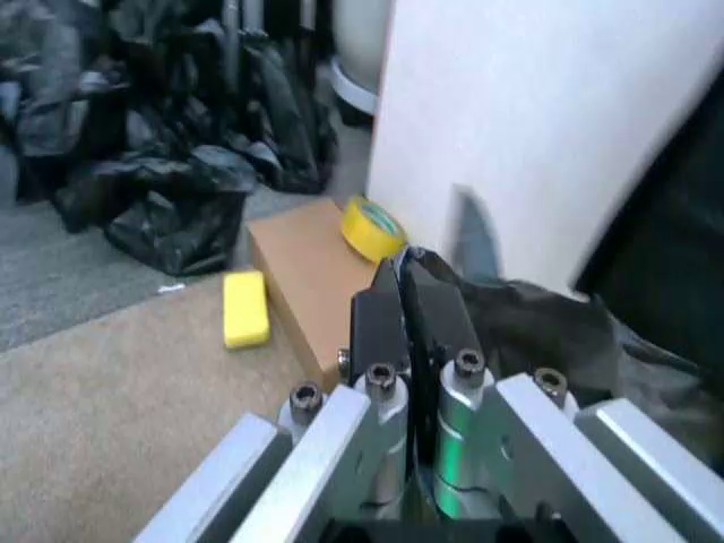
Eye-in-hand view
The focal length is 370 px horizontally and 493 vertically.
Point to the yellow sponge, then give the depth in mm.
(247,309), 564 mm

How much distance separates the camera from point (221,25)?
about 852 mm

